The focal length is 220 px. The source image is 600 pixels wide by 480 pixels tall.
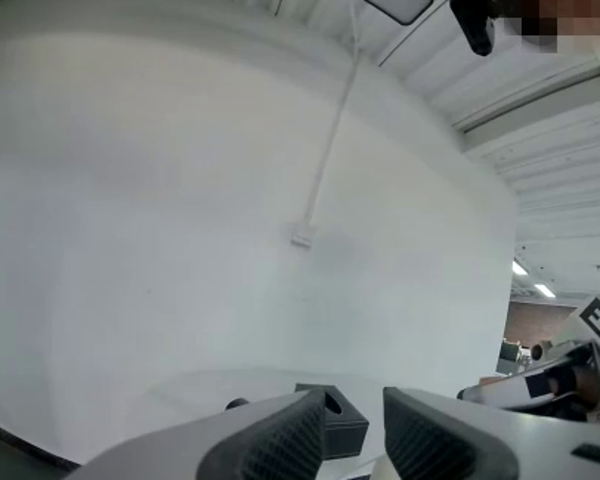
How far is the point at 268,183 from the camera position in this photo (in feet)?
3.104

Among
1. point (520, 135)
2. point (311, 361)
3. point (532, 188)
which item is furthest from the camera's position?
point (532, 188)

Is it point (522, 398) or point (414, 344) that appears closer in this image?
point (522, 398)

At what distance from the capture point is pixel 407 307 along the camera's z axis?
1.047 m

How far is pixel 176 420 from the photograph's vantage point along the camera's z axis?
385 millimetres

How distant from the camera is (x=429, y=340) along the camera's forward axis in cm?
106.2

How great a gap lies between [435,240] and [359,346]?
2.527 ft

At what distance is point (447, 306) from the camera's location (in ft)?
3.725

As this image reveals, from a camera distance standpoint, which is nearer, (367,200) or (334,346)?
(334,346)

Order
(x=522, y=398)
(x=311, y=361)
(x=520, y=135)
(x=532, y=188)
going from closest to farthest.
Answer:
1. (x=522, y=398)
2. (x=311, y=361)
3. (x=520, y=135)
4. (x=532, y=188)

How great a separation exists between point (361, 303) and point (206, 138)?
3.226 feet

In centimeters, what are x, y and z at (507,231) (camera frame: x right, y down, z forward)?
(181.9, -16.2, 148.1)

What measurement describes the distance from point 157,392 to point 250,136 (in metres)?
0.966

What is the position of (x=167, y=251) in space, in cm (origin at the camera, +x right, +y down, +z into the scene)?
(-49.2, 3.0, 80.5)

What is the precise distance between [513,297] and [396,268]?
6226 millimetres

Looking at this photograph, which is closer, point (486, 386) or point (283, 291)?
point (486, 386)

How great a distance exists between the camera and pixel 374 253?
1034 mm

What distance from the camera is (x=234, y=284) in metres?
0.848

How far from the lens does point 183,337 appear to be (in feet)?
2.511

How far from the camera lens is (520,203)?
172.4 cm

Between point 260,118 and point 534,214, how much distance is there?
9.584 feet

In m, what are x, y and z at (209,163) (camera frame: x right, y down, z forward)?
(-0.365, -0.309, 0.894)

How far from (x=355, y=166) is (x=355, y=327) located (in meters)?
0.783
